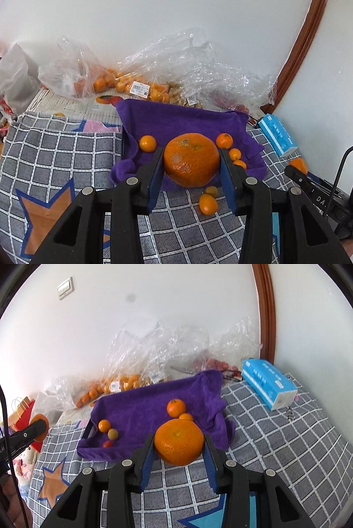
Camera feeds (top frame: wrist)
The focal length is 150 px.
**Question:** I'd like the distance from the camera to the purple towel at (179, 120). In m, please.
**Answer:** Approx. 0.404m.

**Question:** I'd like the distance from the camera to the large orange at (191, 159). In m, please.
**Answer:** Approx. 0.097m.

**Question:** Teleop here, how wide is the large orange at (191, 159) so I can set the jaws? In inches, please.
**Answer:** Approx. 1.6in.

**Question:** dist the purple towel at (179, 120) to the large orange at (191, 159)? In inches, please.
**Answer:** Approx. 12.1in.

